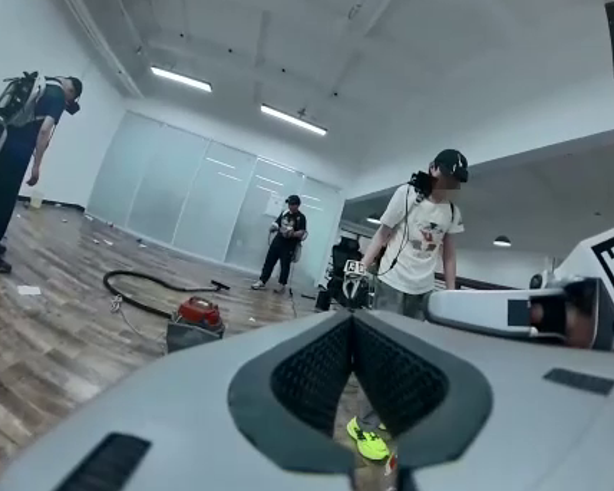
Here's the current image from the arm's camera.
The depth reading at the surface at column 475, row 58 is 1.62 m.
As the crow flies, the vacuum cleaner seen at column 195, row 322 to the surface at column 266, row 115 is 4.67 m.
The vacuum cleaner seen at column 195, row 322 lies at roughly 1.22 m from the camera.
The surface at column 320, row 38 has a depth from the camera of 2.34 m.
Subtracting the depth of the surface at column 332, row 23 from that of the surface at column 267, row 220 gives 2.72 m.
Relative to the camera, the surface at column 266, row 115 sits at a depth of 4.44 m.
